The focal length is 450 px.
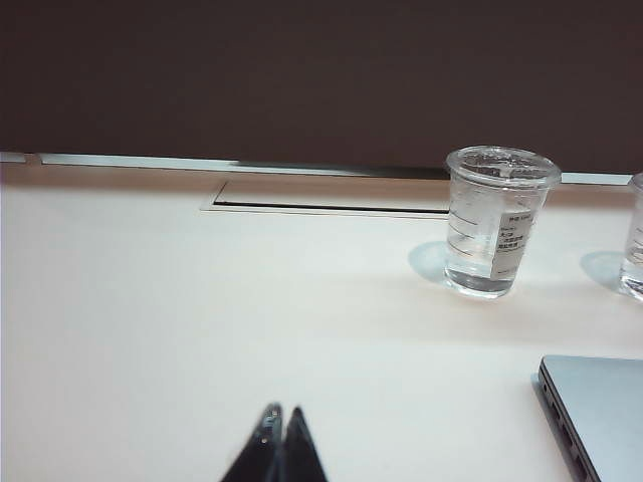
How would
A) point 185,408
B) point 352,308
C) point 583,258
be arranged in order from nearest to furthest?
1. point 185,408
2. point 352,308
3. point 583,258

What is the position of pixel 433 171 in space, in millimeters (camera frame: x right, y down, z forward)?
(167, -115, 737)

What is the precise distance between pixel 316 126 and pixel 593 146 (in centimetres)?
41.8

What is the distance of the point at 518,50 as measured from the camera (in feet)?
2.052

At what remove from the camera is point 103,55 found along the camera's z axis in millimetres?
646

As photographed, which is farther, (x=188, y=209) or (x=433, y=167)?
(x=433, y=167)

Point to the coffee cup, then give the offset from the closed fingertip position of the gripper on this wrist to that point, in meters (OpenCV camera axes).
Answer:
(497, 226), offset (0.152, -0.051, 0.293)

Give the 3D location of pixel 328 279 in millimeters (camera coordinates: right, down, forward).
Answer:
(-2, 38, 457)

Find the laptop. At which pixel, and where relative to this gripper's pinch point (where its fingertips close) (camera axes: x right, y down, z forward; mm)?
(598, 411), offset (178, 68, 193)

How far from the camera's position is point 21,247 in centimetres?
50.2

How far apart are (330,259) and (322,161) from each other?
0.267m

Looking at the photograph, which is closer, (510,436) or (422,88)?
(510,436)

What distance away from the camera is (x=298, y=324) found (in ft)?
1.287

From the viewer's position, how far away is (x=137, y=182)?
68.7 cm

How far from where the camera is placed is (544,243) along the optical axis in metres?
0.541

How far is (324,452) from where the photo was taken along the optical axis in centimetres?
28.1

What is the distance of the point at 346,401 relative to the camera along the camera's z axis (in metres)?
0.318

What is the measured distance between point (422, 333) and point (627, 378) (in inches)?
5.73

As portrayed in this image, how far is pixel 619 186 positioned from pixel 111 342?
0.750m
